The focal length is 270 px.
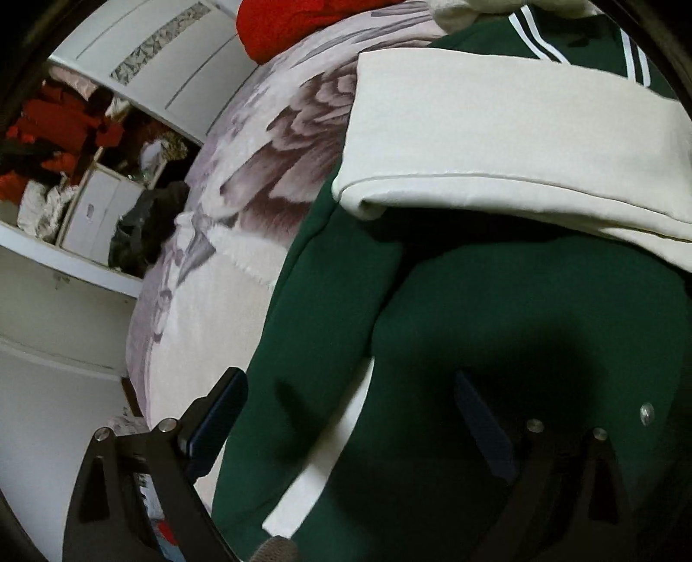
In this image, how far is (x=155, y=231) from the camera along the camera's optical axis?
0.526m

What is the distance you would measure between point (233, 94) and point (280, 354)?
63.97 inches

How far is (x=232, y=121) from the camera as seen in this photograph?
0.615 m

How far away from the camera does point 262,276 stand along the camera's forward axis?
0.282 metres

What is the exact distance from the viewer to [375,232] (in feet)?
0.497

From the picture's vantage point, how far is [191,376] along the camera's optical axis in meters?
0.324

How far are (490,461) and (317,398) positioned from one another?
102 millimetres

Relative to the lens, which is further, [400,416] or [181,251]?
[181,251]

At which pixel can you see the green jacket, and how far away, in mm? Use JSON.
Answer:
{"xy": [497, 328], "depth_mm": 106}

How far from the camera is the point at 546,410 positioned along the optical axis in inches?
3.42

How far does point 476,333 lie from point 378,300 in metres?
0.056

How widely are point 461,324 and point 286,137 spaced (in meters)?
0.379

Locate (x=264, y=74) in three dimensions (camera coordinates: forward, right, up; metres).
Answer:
(0.679, -0.288, 0.790)

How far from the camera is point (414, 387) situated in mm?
124

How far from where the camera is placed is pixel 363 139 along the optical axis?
5.90 inches

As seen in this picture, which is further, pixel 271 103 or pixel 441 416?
pixel 271 103

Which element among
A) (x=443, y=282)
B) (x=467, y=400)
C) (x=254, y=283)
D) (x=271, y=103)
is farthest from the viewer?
(x=271, y=103)

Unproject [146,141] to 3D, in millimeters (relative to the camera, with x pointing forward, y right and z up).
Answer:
(1028, -1137, 890)
